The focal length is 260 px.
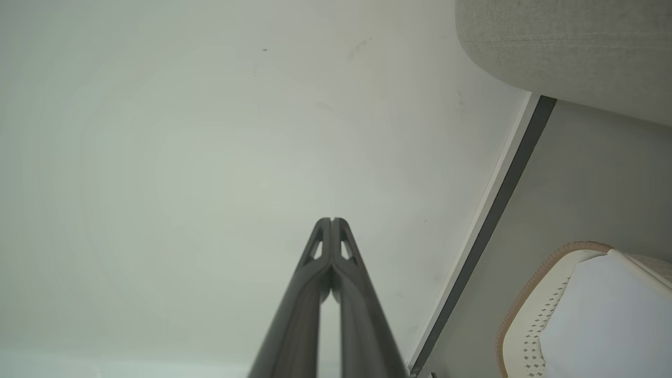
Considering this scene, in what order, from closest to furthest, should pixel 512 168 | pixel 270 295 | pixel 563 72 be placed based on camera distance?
1. pixel 563 72
2. pixel 512 168
3. pixel 270 295

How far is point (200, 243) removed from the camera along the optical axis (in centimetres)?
65.1

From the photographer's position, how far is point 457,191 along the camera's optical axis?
0.619 metres

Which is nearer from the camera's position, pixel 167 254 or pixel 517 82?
pixel 517 82

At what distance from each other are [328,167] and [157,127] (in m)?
0.356

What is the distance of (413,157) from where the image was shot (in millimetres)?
567

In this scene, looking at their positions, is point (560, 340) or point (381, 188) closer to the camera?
point (560, 340)

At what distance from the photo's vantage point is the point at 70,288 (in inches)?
27.79

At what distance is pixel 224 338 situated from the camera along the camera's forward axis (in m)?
0.849

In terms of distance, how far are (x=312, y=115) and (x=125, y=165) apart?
0.418 metres

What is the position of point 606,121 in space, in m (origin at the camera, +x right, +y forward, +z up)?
(0.483, 0.423, 0.157)

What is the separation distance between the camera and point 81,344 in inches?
33.04

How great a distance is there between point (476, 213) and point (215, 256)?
694 mm

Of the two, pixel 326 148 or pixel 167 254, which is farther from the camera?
pixel 167 254

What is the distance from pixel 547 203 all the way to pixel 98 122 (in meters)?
0.944

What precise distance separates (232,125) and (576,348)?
2.359ft

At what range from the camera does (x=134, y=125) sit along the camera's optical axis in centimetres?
50.0

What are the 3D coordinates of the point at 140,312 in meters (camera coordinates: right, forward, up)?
(-0.596, 0.769, -0.318)

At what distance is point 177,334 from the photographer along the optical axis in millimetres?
826

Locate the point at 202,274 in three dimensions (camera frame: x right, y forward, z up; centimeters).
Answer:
(-36.6, 70.3, -17.9)

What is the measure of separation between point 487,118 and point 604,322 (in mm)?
409

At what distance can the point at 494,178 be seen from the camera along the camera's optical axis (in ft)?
1.965

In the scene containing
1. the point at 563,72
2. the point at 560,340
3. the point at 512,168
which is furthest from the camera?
the point at 512,168
